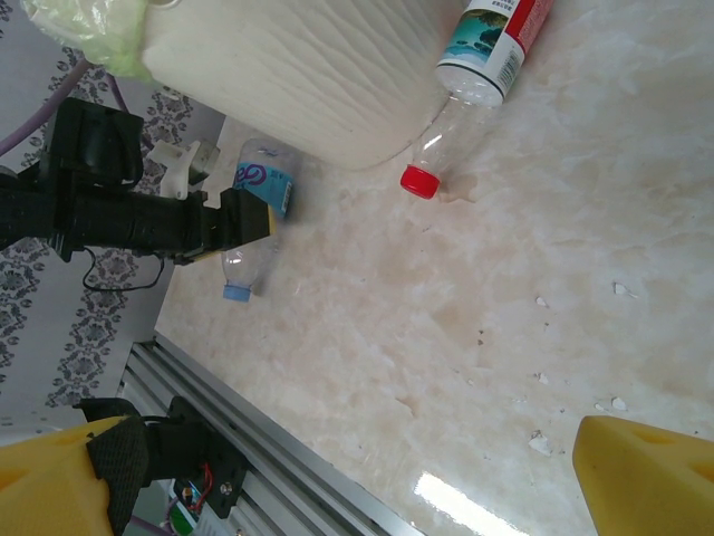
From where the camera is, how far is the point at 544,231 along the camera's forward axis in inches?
12.89

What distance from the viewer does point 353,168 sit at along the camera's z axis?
477mm

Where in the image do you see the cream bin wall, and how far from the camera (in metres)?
(301, 67), 0.340 metres

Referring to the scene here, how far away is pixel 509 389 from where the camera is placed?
0.317 m

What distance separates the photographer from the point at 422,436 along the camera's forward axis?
0.355 meters

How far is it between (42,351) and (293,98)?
618 mm

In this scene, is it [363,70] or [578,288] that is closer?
[578,288]

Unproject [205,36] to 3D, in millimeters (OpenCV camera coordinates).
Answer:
(-105, -164, 302)

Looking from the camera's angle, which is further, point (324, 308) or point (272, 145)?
point (272, 145)

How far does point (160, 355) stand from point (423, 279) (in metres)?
0.525

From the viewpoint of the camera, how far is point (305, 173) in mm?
556

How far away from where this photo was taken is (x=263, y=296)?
0.551 meters

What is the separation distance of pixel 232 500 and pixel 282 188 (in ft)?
1.184

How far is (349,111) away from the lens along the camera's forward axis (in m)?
0.394

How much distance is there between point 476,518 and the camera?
310 mm

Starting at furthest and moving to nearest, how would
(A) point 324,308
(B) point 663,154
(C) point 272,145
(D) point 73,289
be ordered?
1. (D) point 73,289
2. (C) point 272,145
3. (A) point 324,308
4. (B) point 663,154

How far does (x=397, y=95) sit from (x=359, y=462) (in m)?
0.329

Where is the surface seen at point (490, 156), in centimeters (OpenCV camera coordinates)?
(11.4, -10.0, 37.6)
